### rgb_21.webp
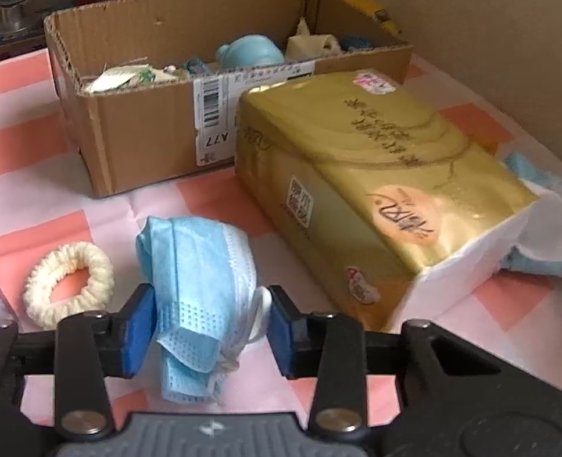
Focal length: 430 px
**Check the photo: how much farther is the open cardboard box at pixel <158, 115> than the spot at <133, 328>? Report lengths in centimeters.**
9.9 cm

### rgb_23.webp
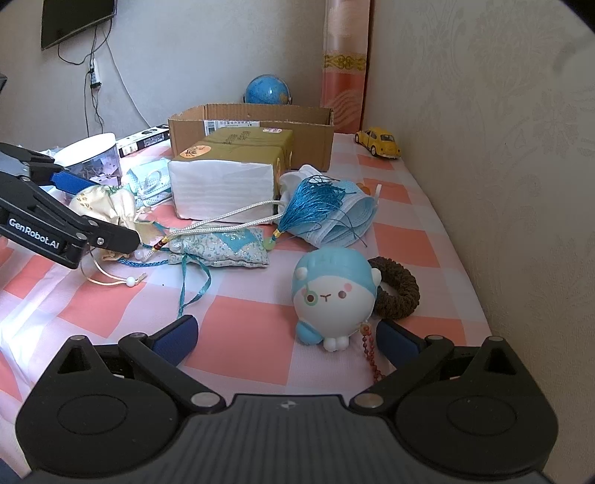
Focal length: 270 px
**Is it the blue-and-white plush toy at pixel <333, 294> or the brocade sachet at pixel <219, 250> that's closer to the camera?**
the blue-and-white plush toy

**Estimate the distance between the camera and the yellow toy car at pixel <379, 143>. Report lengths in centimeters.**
42.1 cm

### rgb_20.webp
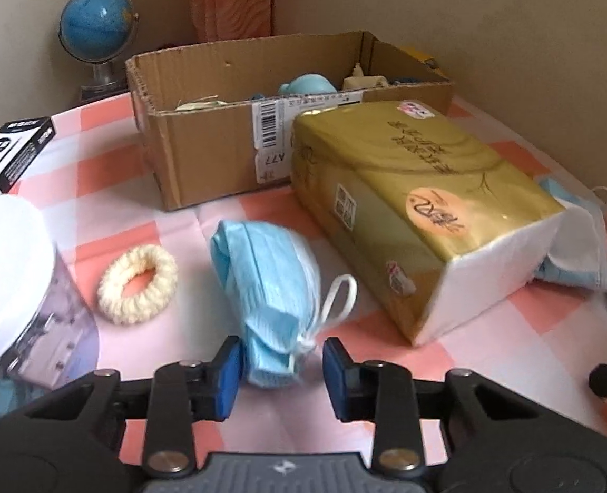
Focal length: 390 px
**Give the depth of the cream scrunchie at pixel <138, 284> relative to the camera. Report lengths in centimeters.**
19.9 cm

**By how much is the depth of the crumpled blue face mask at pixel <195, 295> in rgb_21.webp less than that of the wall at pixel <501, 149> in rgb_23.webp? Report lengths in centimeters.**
3.1 cm

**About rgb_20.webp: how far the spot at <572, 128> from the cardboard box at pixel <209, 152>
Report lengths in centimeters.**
33.4 cm

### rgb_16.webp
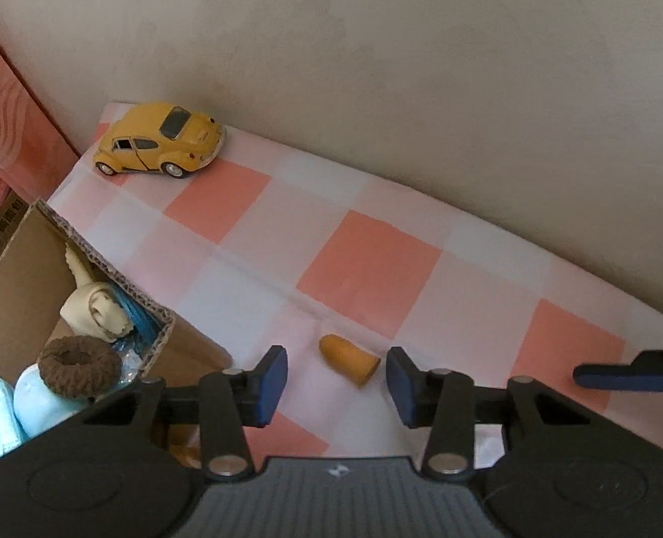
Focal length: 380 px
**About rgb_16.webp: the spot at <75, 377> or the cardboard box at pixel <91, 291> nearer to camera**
the spot at <75, 377>

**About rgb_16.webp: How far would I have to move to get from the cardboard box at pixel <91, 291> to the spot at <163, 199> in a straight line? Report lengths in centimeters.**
9.5 cm

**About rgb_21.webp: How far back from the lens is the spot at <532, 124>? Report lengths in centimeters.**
34.3 cm

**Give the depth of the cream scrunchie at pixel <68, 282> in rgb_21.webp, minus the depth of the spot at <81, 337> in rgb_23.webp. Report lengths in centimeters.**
11.8 cm

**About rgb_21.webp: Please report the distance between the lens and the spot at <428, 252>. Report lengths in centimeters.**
15.2 cm

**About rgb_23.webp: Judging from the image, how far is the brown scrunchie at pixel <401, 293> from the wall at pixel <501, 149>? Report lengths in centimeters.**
15.2 cm

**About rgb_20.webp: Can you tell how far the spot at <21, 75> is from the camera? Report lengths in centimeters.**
86.9 cm

